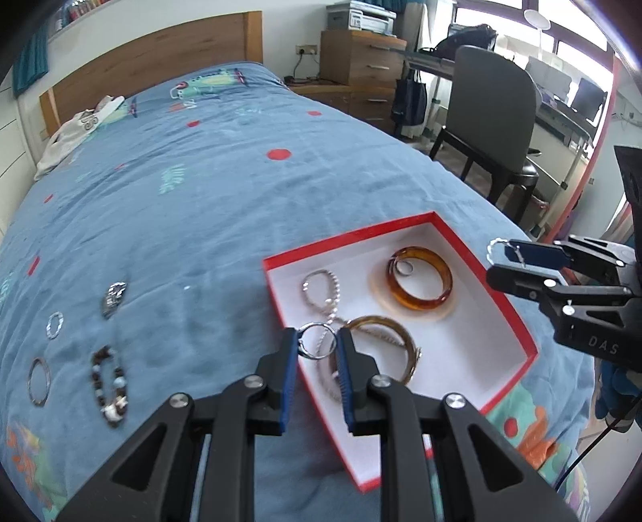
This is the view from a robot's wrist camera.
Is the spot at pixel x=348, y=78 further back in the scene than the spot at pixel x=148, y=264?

Yes.

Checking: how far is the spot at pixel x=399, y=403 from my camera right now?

6.6 cm.

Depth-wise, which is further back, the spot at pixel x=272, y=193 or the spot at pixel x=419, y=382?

The spot at pixel x=272, y=193.

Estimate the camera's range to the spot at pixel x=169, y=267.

24.2 cm.

